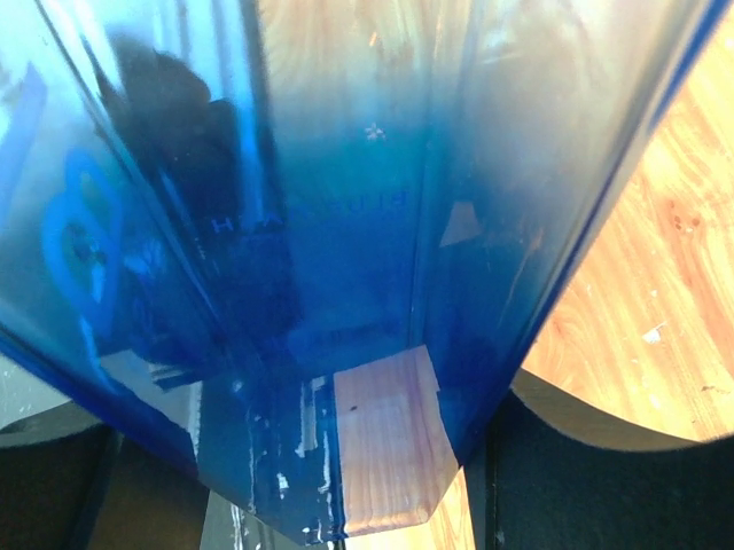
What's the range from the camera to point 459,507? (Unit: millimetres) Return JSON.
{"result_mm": 314}
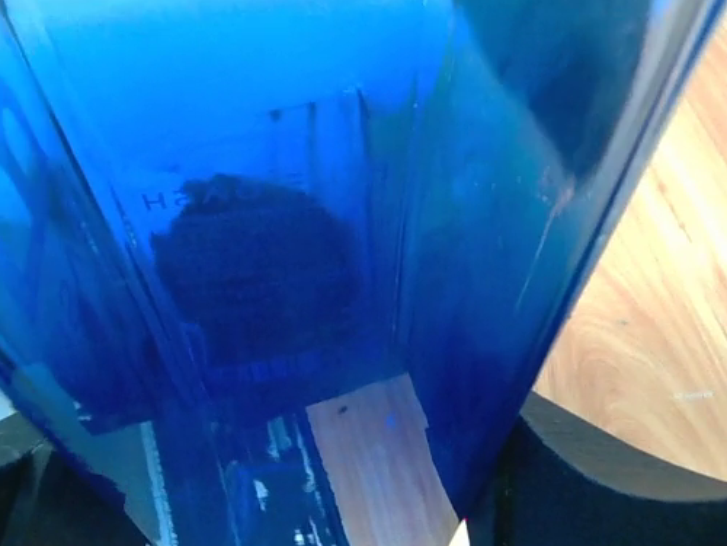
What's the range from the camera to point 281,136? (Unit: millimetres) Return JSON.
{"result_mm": 60}
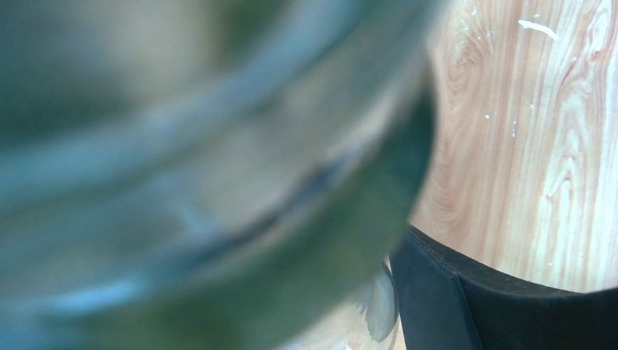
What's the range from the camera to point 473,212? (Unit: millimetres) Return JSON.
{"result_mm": 269}
